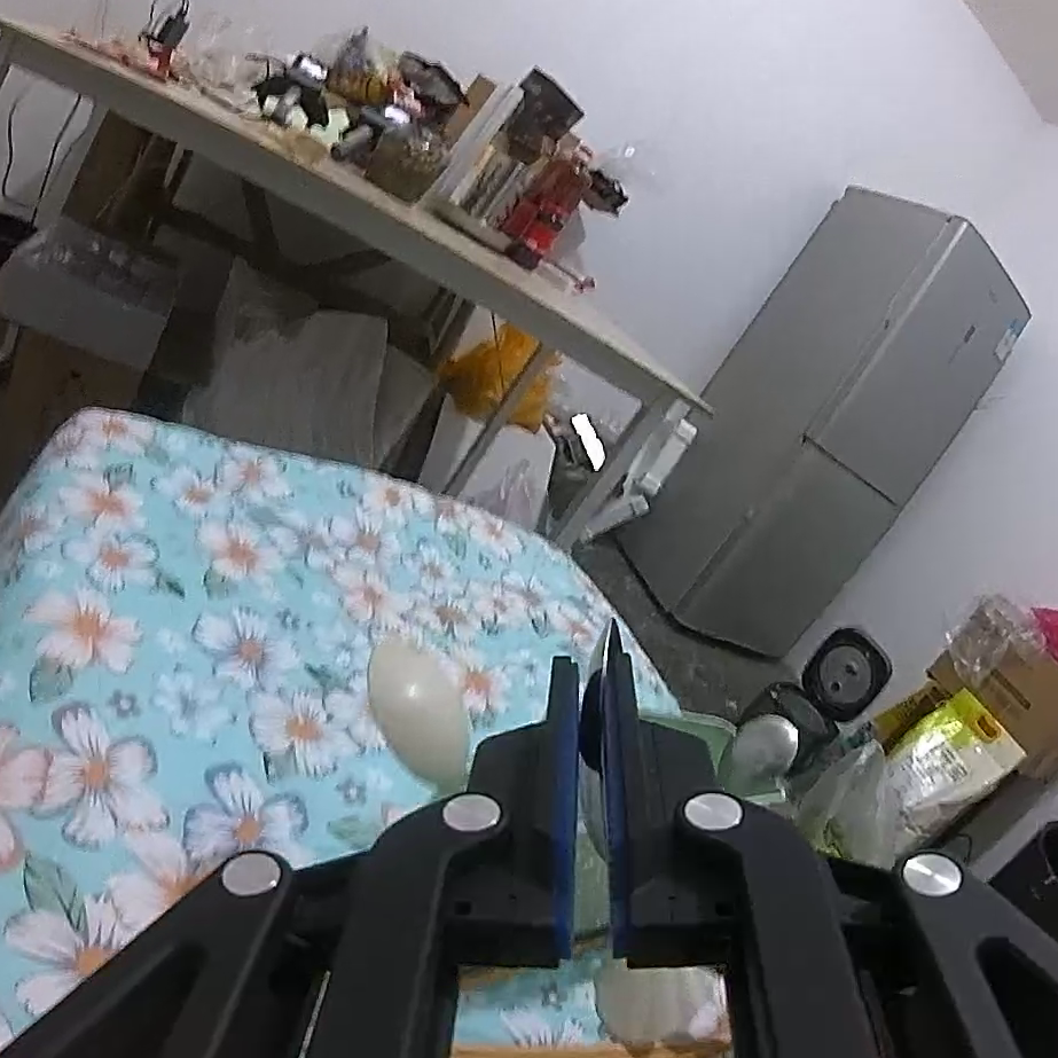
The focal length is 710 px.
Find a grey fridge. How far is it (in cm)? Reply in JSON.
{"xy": [839, 431], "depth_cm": 209.9}
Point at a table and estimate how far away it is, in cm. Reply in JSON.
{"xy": [131, 690], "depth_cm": 30.1}
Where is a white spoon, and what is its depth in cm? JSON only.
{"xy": [418, 705], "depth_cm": 24.6}
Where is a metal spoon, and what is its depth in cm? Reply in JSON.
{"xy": [759, 747], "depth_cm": 36.4}
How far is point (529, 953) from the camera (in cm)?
6.6
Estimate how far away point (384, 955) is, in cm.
5.5
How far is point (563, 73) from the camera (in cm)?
189.4
